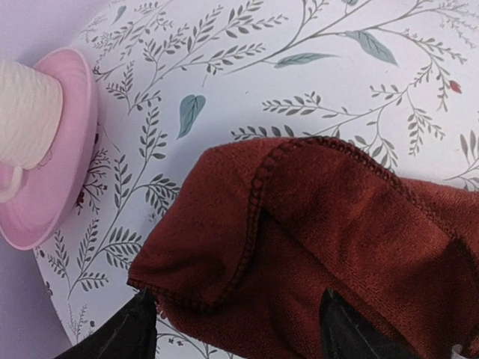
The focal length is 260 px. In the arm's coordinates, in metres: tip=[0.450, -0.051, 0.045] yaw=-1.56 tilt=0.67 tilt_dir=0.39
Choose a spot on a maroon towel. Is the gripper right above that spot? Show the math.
Maroon towel: at (277, 221)
Spot straight below the gripper: (255, 286)
Error right in the picture: about 0.012 m
Error up in the picture: about 0.034 m
Picture right, in the arm's axes = (cos(yaw), sin(yaw)) = (cos(-1.56), sin(-1.56)) = (0.011, -1.000)
Picture up, in the arm's axes = (-sin(yaw), cos(yaw)) = (1.000, 0.011)
Move = error right * picture right + error up * picture up = 0.012 * (0.011, -1.000) + 0.034 * (1.000, 0.011) = (0.034, -0.012) m
Target = tip + move = (0.450, -0.051) + (0.034, -0.012) = (0.484, -0.063) m
Length of the move = sqrt(0.034^2 + (-0.012)^2) = 0.036 m
Lined up (within 0.02 m)? 0.036 >= 0.02, so no
